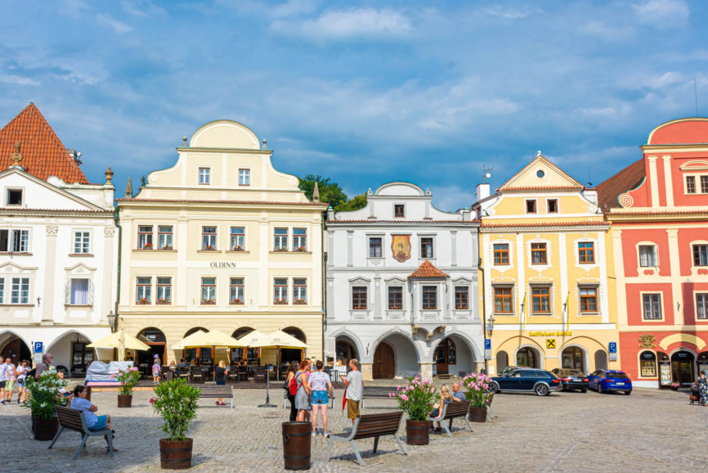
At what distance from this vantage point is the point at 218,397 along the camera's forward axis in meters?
23.2

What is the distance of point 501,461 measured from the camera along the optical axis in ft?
45.3

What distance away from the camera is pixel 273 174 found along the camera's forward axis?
4047 cm

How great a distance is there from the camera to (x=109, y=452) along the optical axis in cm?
1404

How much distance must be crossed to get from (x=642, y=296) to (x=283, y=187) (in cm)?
2153

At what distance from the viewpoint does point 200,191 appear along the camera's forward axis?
130ft

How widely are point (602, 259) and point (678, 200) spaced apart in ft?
18.9

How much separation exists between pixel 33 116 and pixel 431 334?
92.5 feet

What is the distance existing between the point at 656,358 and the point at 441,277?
514 inches

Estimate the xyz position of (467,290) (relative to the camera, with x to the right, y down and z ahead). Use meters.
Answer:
(6.52, 3.13, 41.24)

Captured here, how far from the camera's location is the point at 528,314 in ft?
136

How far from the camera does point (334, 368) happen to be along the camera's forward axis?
30856 millimetres

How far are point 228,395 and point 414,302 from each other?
19071 mm

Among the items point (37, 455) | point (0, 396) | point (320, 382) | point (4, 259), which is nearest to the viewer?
point (37, 455)

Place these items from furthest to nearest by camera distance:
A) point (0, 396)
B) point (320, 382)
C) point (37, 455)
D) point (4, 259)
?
point (4, 259) > point (0, 396) > point (320, 382) > point (37, 455)

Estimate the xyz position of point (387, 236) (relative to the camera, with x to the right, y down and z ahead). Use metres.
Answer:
(1.91, -0.02, 41.20)

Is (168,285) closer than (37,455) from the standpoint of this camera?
No

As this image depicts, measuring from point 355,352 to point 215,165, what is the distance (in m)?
13.6

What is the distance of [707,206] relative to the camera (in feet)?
137

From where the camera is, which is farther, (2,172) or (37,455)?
(2,172)

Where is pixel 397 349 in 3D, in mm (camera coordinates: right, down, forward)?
(2575, 6677, 42148)

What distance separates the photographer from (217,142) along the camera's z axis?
39806 mm

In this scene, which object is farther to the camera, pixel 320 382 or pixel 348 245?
pixel 348 245
